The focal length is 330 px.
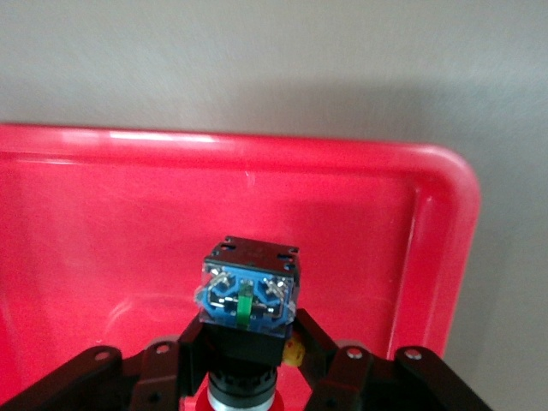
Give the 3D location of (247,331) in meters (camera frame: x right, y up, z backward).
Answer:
(-0.011, -0.045, -0.122)

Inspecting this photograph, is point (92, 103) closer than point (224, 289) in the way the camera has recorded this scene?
No

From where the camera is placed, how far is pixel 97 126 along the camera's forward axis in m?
0.20

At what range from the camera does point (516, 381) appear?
0.847 feet

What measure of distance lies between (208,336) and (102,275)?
133 mm

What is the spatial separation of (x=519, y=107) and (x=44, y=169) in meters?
0.29

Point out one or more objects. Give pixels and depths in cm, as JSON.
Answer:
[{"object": "red button", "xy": [249, 295], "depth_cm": 12.1}, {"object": "red tray", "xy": [104, 215], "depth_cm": 21.6}]

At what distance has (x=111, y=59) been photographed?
7.37 inches

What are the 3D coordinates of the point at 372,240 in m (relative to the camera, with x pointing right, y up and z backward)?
(0.064, -0.021, -0.220)

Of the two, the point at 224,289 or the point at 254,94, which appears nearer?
the point at 224,289

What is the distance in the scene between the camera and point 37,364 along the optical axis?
0.832ft

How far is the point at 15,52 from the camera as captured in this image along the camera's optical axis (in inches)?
7.31

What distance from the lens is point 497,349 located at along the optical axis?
24.9 cm

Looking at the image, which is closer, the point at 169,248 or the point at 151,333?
the point at 169,248

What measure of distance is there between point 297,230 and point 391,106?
95mm

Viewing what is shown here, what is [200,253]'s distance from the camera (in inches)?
8.80

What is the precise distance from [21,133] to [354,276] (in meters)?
0.21

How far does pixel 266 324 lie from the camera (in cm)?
12.3
